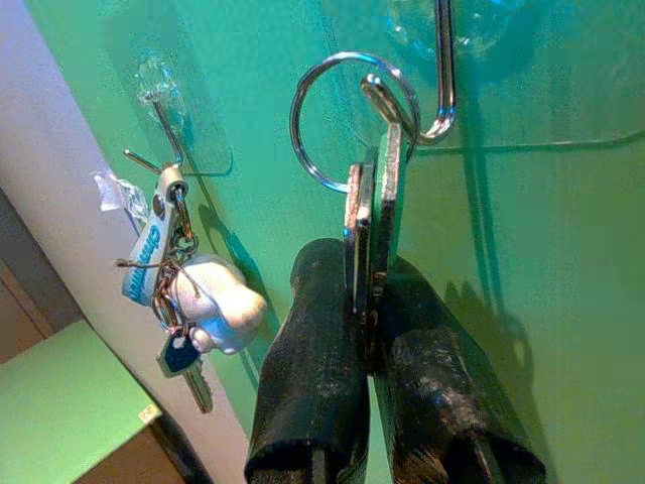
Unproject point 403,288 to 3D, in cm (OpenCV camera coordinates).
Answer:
(1.7, 1.1, 8.4)

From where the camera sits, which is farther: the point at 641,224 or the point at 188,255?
the point at 188,255

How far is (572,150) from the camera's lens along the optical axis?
6.6 cm

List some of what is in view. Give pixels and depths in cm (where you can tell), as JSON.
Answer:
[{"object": "flat silver keys", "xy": [387, 212], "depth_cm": 6.6}, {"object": "key ring", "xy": [347, 117]}, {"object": "hook", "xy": [444, 76], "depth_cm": 7.1}]

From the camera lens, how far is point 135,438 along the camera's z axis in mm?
618

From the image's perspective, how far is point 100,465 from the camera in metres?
0.589

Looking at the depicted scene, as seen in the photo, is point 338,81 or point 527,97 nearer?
point 527,97

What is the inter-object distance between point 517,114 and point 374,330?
4.7cm

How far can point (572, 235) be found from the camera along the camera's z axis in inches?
2.85

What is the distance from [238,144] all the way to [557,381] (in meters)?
0.103

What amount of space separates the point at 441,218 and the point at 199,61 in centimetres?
8.2

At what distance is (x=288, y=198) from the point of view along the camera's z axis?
0.119 meters

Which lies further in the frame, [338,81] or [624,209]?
[338,81]

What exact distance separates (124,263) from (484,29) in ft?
0.450

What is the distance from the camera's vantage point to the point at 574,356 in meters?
0.083

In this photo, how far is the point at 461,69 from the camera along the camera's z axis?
2.83 inches

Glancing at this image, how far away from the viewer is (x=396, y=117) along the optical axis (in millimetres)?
74

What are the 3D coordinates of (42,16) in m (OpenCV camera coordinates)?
(-0.123, -0.097, 0.179)
